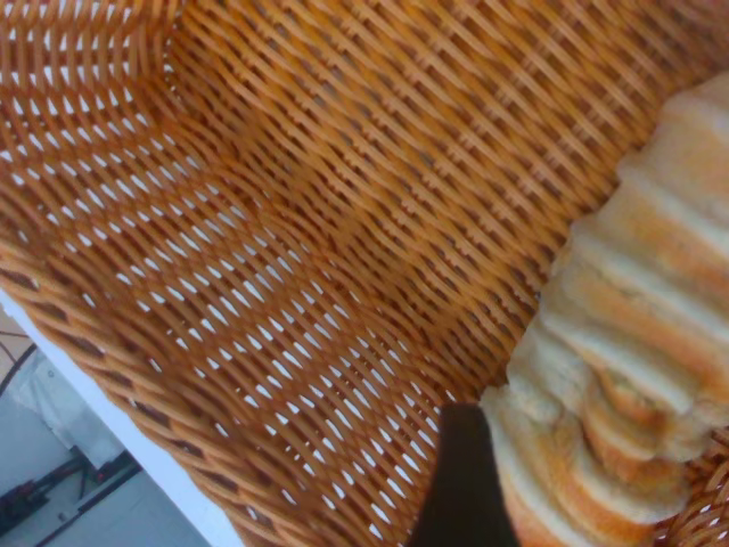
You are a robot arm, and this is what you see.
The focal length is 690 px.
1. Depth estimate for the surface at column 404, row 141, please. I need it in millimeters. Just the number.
221
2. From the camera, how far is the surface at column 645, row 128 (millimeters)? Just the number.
192
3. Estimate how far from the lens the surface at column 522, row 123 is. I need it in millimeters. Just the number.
205
